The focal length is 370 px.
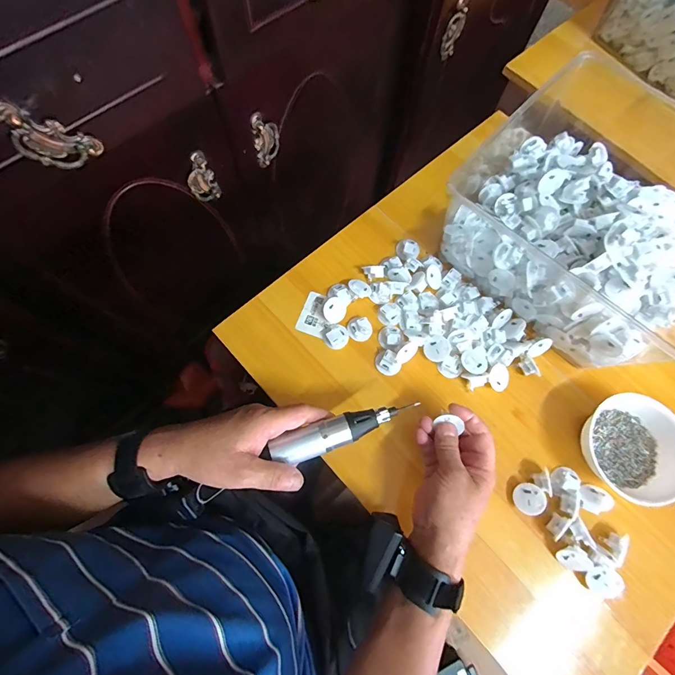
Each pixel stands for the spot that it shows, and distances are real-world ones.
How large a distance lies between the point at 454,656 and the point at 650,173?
2.368 feet

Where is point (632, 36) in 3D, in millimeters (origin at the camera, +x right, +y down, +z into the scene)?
(491, -500, 612)

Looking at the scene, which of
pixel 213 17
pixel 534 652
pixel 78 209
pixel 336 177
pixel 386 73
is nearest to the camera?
pixel 213 17

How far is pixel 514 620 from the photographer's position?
1.632 feet

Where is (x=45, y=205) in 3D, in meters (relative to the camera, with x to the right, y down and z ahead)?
(-0.301, -0.136, 0.379)

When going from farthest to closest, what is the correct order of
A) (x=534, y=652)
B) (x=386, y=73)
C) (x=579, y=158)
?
(x=386, y=73)
(x=579, y=158)
(x=534, y=652)

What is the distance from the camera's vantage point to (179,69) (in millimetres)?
385

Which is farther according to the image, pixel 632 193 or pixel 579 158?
pixel 579 158

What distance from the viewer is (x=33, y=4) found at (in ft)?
0.94

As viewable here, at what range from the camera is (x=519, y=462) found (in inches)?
17.47

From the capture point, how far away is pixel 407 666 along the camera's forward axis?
0.32 m

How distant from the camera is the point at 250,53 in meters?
0.42

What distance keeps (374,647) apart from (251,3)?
64.4cm

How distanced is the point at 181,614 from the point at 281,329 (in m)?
0.30

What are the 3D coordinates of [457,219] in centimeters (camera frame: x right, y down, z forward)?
(15.8, -15.5, 48.5)

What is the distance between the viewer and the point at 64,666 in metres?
0.20

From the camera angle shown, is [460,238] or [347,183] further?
[347,183]

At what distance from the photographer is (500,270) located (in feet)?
1.47

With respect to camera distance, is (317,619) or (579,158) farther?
(579,158)

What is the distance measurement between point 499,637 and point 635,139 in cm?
73.9

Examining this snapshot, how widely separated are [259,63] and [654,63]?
64.9cm

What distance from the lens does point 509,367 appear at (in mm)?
478

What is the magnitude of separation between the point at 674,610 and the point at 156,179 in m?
0.78
